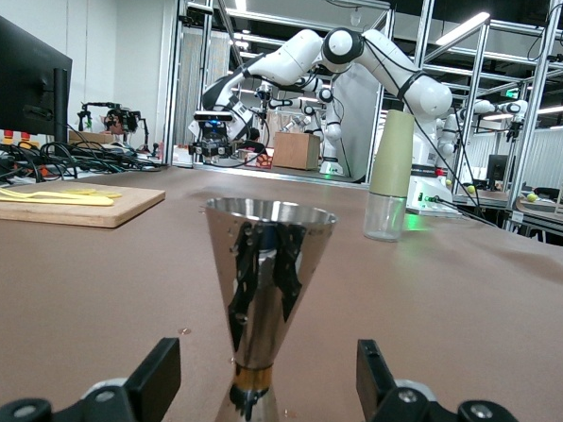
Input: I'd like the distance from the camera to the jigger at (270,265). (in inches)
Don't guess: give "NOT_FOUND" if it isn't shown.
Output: It's 4.4 inches away.
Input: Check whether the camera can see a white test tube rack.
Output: No.
